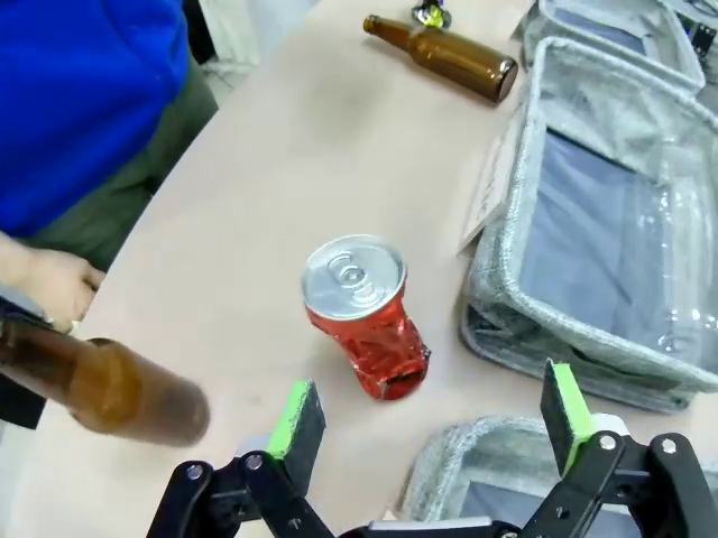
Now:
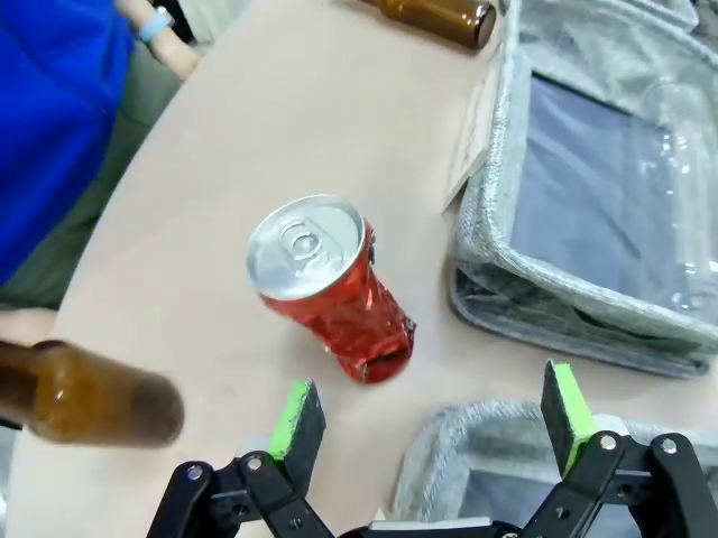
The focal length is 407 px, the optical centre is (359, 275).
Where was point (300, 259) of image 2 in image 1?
[347, 287]
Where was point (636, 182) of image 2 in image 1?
[634, 235]
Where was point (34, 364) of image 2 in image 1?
[91, 360]
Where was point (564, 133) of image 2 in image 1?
[571, 187]
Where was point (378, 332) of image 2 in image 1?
[402, 355]
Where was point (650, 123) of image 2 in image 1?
[651, 181]
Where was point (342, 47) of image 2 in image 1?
[374, 89]
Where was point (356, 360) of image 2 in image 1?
[378, 378]
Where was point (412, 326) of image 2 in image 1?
[427, 353]
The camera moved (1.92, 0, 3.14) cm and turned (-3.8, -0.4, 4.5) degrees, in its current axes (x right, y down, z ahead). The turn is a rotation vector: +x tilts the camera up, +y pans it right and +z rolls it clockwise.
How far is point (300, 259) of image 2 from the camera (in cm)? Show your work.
Match in image 1: (347, 287)
Lens distortion: small
With the camera's turn undone = (347, 287) rotated by (3.8, 0.4, -4.5) degrees = (350, 261)
Parallax in x = 350 - 300 = 50 px
Pixels from centre = 350 - 359 = -9 px
Depth = (focal length * move right - pixels from centre * move ahead) / parallax = (407 * 1.92 - (-9) * 3.14) / 50 = (781.44 - (-28.26)) / 50 = 809.7 / 50 = 16.2 cm
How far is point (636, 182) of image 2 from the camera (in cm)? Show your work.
Match in image 1: (634, 235)
Lens distortion: too large to triangulate
Depth by eye: about 28.2 cm
